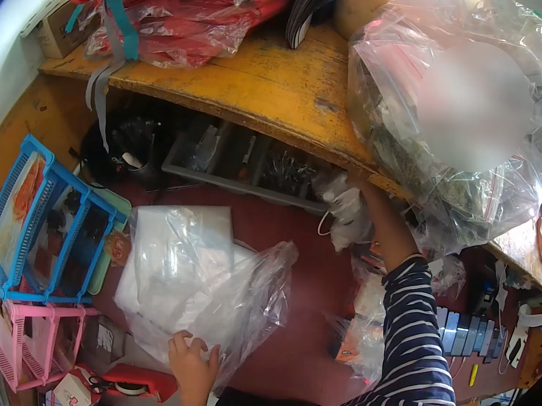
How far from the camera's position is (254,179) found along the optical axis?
550 mm

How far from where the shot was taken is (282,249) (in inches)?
19.58

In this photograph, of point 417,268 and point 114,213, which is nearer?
point 417,268

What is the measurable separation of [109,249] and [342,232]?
1.945 ft

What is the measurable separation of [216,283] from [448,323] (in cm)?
75.3

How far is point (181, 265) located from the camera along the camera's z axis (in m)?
0.497

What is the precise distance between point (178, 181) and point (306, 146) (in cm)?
49.8

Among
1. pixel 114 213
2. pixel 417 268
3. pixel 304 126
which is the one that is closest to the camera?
pixel 304 126

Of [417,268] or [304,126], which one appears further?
[417,268]

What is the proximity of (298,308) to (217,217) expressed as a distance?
30.3cm

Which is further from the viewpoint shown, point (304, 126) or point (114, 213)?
point (114, 213)

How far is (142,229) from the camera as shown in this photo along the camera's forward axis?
49.0cm

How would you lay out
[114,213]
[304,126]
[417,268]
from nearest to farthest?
[304,126] → [417,268] → [114,213]

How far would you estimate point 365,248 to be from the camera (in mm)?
524

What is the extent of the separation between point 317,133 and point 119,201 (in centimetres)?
57.9

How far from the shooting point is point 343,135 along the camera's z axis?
0.620 feet

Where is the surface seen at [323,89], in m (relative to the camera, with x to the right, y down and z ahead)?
(0.053, -0.118, 0.209)

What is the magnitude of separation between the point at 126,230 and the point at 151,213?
0.393 ft

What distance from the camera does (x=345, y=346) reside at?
1.422 feet

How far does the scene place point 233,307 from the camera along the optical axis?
1.445ft

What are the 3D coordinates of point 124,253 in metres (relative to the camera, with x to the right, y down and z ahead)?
(-0.377, 0.127, 0.482)

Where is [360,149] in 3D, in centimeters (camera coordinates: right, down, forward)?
(8.0, -4.8, 18.7)

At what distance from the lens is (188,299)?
16.54 inches
